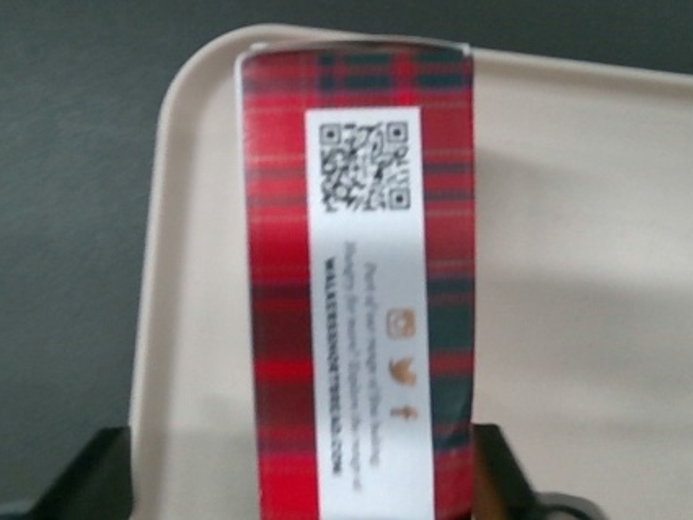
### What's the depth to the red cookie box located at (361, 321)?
0.120 meters or so.

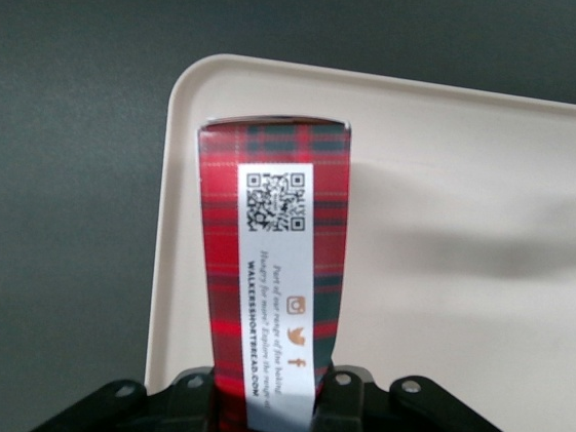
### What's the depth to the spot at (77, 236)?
0.261 meters or so.

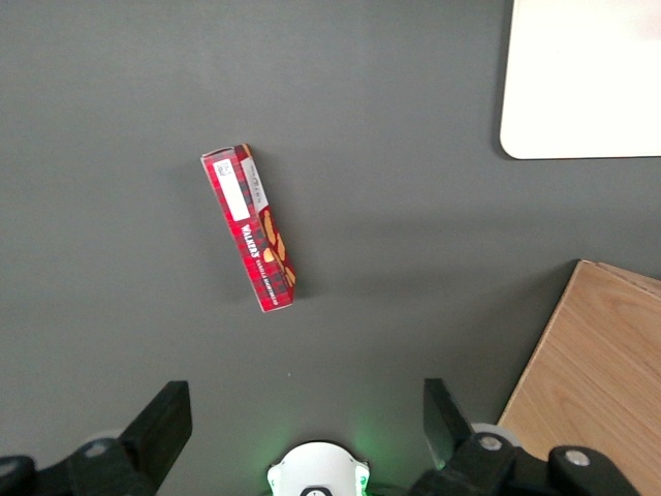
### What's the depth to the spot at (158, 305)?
0.642 meters or so.

